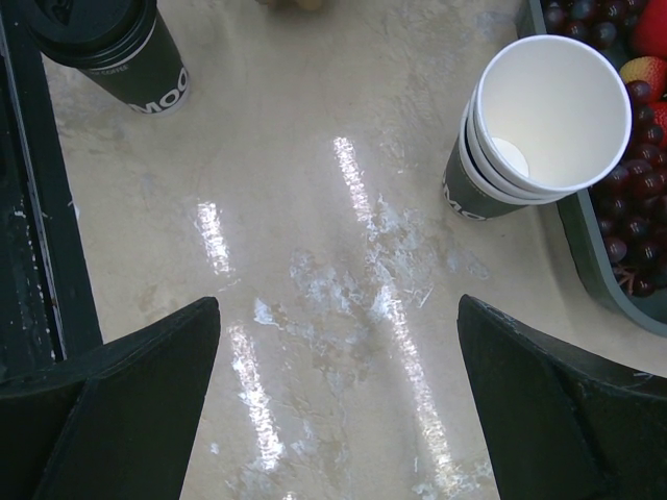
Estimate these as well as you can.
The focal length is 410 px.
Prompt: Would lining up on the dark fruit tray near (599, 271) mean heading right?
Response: Yep.

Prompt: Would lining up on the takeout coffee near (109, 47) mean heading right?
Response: Nope.

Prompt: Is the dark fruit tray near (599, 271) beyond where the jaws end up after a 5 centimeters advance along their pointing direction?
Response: Yep.

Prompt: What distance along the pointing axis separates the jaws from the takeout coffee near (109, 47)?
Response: 0.202 meters.

